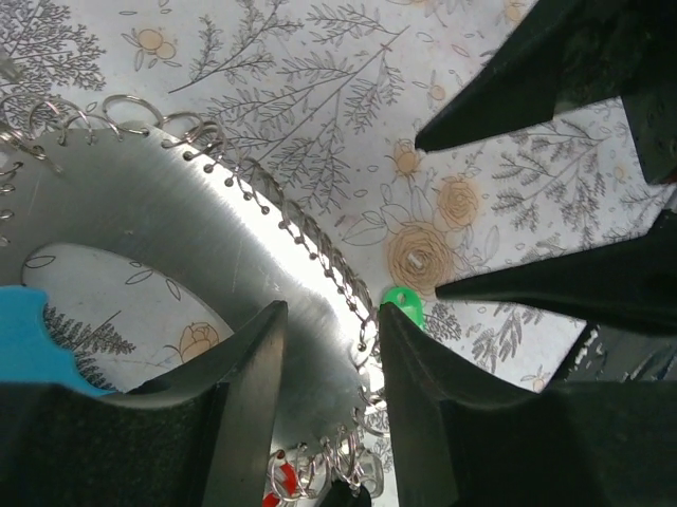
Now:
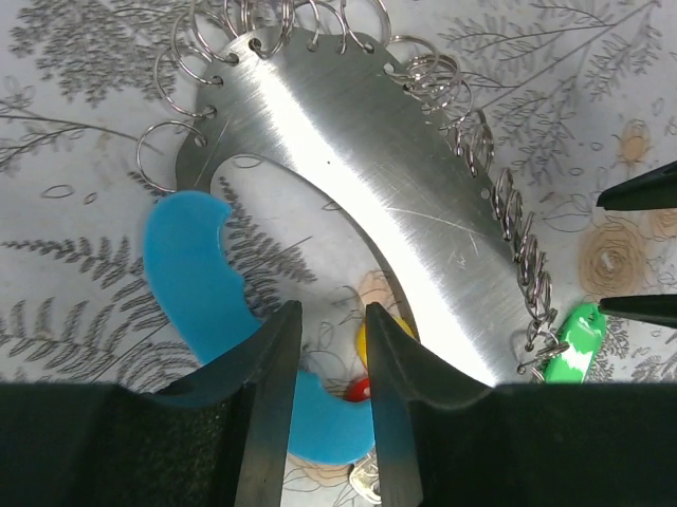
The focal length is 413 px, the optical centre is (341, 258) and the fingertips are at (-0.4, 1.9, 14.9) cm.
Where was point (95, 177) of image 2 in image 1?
out of view
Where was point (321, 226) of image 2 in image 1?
[128, 298]
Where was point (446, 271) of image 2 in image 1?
[264, 300]
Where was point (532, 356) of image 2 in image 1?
[366, 354]
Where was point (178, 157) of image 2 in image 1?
out of view
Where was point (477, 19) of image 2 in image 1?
[231, 95]
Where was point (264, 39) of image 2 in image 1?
[45, 144]
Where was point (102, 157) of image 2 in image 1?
out of view
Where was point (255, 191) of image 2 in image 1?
[59, 281]
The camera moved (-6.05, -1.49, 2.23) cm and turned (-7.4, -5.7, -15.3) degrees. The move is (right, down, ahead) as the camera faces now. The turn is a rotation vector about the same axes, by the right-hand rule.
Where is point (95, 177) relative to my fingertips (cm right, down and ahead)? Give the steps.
In image 1: out of view, so can't triangulate
Depth by eye: about 13.0 cm
Right of the camera = (x - centre x) * depth / focal length = (95 - 341) * 13.0 / 413 = -7.7 cm
Down from the camera = (y - centre y) * depth / focal length = (177 - 258) * 13.0 / 413 = -2.5 cm
Offset = (right, down, depth) - fingertips = (-7.7, -2.5, 13.0) - (-0.4, 1.9, 14.9) = (-7.3, -4.4, -1.9) cm
Between the fingers? no
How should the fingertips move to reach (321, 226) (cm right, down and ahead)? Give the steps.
In image 1: (128, 298)
Lens distortion: small
Corrected for the turn = (128, 298) rotated by (7.4, 5.7, 15.3) degrees = (181, 195)
Parallax in x = 181 - 321 = -140 px
Pixels from centre = 181 - 341 = -160 px
Depth = (focal length * move right - pixels from centre * move ahead) / parallax = (413 * (-6.05) - (-160) * 2.23) / (-140) = (-2498.65 - (-356.8)) / (-140) = -2141.85 / (-140) = 15.3 cm
Right of the camera = (x - centre x) * depth / focal length = (321 - 341) * 15.3 / 413 = -0.7 cm
Down from the camera = (y - centre y) * depth / focal length = (226 - 258) * 15.3 / 413 = -1.2 cm
Offset = (right, down, depth) - fingertips = (-0.7, -1.2, 15.3) - (-0.4, 1.9, 14.9) = (-0.3, -3.1, 0.4) cm
Between the fingers? no
